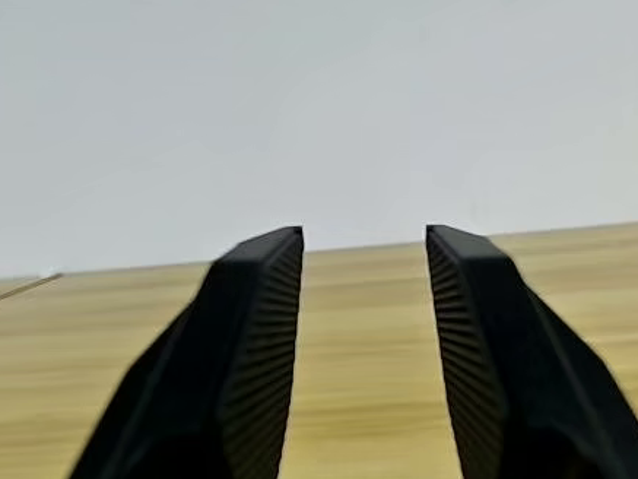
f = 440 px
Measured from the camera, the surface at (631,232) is 58.6 centimeters away.
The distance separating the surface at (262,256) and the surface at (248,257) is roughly 0.2 centimeters.
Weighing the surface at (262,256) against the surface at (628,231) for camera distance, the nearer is the surface at (262,256).
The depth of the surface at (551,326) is 6.3 centimeters.
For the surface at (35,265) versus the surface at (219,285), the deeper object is the surface at (35,265).
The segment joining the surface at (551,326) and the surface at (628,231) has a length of 64.8 centimeters.
